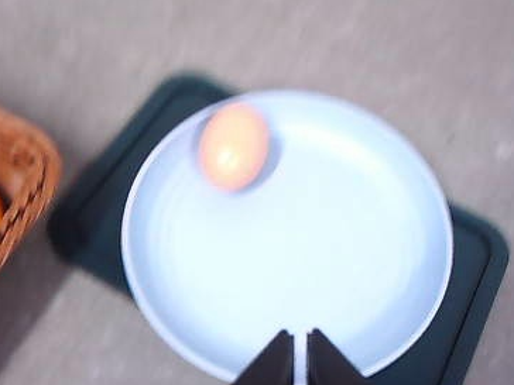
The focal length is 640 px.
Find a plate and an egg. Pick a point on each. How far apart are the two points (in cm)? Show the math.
Plate: pixel (314, 282), depth ≈ 39.6 cm
Egg: pixel (232, 144), depth ≈ 39.5 cm
Offset in the image plane ≈ 10.0 cm
Depth offset = 39.6 - 39.5 = 0.1 cm
Total distance = √(offset in the image plane² + depth offset²) = √(10.0² + 0.1²) = 10.0 cm
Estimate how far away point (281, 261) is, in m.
0.400
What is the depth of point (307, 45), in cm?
50.6
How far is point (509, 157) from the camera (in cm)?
47.6
